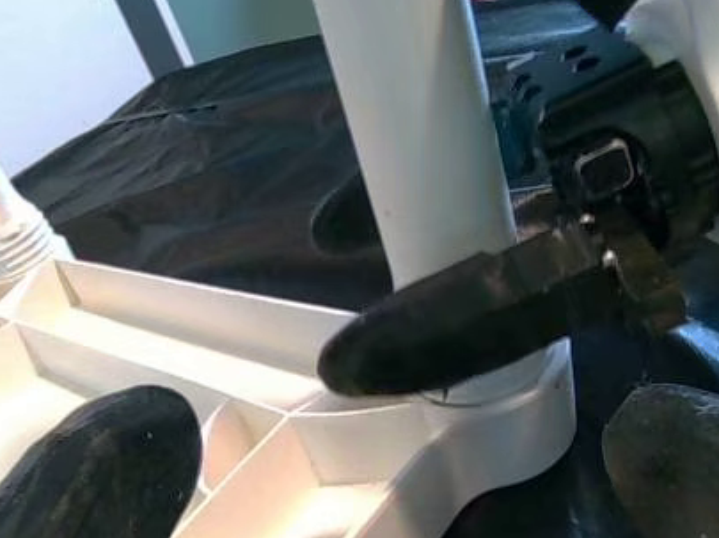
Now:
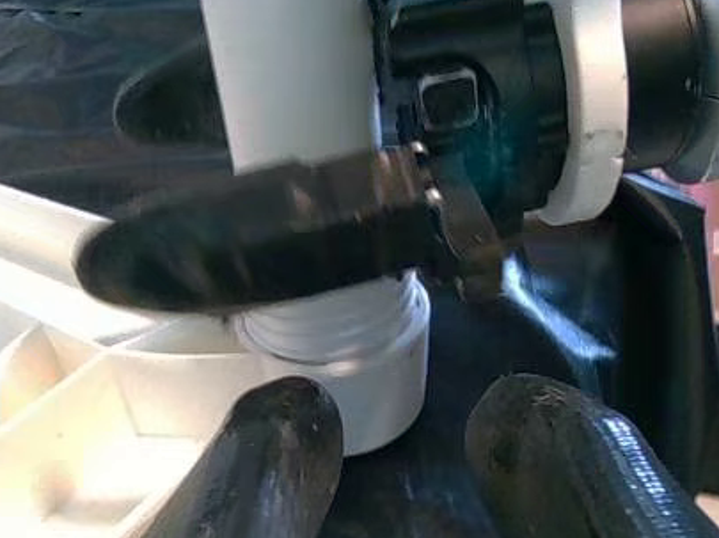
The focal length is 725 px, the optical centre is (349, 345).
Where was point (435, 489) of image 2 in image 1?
[597, 509]
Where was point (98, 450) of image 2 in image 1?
[291, 502]
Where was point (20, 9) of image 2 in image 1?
[166, 113]
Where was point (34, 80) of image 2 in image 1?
[188, 177]
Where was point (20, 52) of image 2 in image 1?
[172, 153]
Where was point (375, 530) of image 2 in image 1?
out of view
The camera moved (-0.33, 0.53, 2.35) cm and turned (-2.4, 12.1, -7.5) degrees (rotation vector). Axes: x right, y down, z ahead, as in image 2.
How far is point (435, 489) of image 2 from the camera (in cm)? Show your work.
In image 1: (597, 509)
Lens distortion: small
Without the rotation = (597, 509) rotated by (2.4, -12.1, 7.5) degrees = (414, 490)
Shift in x = 414 - 435 = -21 px
Pixels from centre = 414 - 349 = 65 px
Depth = (focal length * move right - pixels from centre * move ahead) / shift = (725 * (-0.33) - 65 * 2.35) / (-21) = (-239.25 - 152.75) / (-21) = -392 / (-21) = 18.7 cm
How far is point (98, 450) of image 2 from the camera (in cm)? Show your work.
In image 1: (291, 502)
Lens distortion: small
Without the rotation = (291, 502) rotated by (2.4, -12.1, 7.5) degrees = (114, 457)
Shift in x = 114 - 98 = 16 px
Pixels from centre = 114 - 349 = -235 px
Depth = (focal length * move right - pixels from centre * move ahead) / shift = (725 * (-0.33) - (-235) * 2.35) / 16 = (-239.25 - (-552.25)) / 16 = 313 / 16 = 19.6 cm
